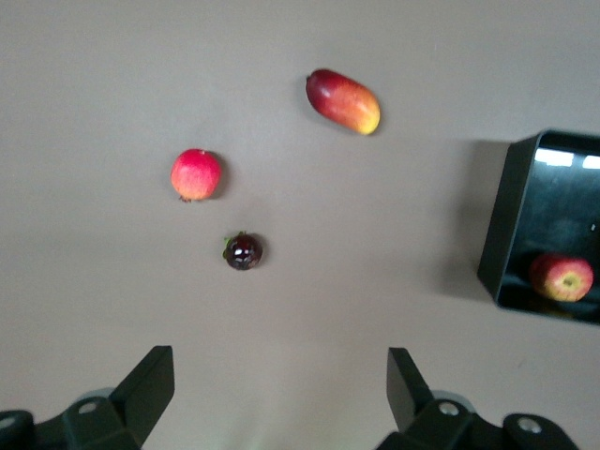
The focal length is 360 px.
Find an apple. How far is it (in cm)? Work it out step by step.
Location: (559, 277)
Opposite edges: (556, 300), (565, 255)
Size in pixels = sqrt((565 - 556)^2 + (300 - 255)^2) = 46 px
Real size: about 6.6 cm
Distance = focal length * real size / size in pixels = 360 * 6.6 / 46 = 51.7 cm
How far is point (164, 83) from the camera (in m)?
0.59
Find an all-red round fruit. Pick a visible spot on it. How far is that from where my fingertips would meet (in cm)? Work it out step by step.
Where the fingertips would meet: pixel (280, 366), depth: about 16.4 cm
All-red round fruit: pixel (197, 169), depth: about 54.3 cm
Forward = object depth - fingertip depth = 54.3 - 16.4 = 37.9 cm
Right of the fingertips: about -14.8 cm
Down from the fingertips: about -15.2 cm
Straight-line distance = sqrt(forward^2 + right^2 + down^2) = sqrt(37.9^2 + (-14.8)^2 + (-15.2)^2) = 43.4 cm
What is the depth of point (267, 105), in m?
0.58
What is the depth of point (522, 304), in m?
0.51
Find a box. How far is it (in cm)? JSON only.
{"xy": [547, 206], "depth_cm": 55.3}
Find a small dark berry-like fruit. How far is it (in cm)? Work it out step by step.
Location: (242, 253)
Opposite edges: (227, 244), (259, 260)
Size in pixels = sqrt((259 - 227)^2 + (260 - 244)^2) = 36 px
Real size: about 5.7 cm
Distance = focal length * real size / size in pixels = 360 * 5.7 / 36 = 57.0 cm
